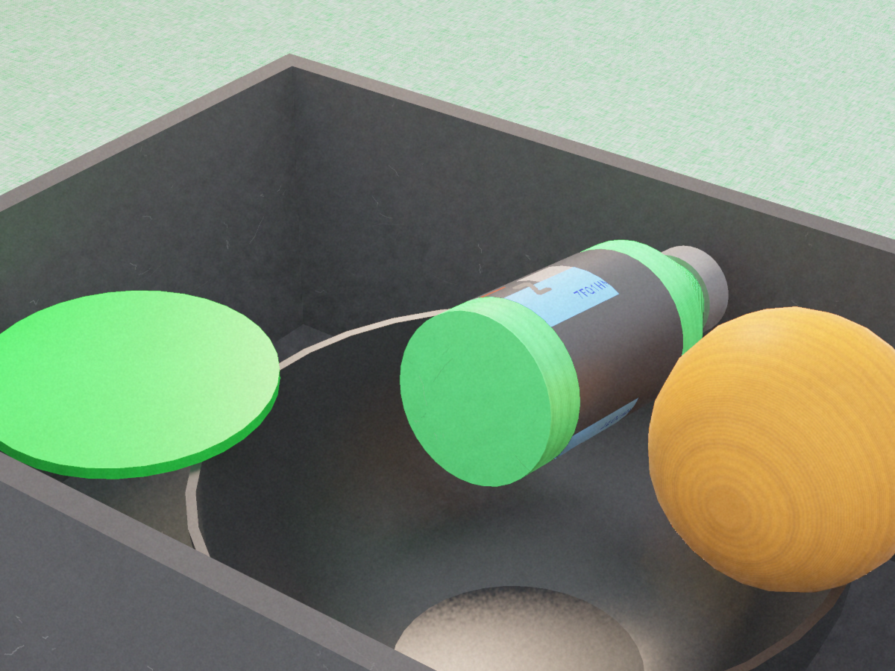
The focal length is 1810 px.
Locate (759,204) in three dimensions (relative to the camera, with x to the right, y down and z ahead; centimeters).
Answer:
(10.4, -4.4, 60.5)

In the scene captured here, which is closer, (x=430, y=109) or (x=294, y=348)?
(x=430, y=109)

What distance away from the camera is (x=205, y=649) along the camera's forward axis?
17.65 inches

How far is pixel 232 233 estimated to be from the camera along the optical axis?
0.703 metres

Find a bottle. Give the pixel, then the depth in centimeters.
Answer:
(555, 356), 50.0 centimeters

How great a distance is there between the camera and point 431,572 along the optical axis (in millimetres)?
613

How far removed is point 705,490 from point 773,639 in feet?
0.334

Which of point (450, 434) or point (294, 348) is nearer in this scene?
point (450, 434)

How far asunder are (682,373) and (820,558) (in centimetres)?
6.0

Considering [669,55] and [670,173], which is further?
[669,55]

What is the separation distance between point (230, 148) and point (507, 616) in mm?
212

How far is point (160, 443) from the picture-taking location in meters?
0.545

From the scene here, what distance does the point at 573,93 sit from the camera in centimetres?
280.6

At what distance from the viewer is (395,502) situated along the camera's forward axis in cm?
61.9

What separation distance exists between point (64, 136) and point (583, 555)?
2.168 metres

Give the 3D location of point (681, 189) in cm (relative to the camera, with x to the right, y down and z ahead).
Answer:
(7.9, -4.9, 61.6)

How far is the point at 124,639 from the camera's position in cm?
46.9

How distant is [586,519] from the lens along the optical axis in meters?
0.623
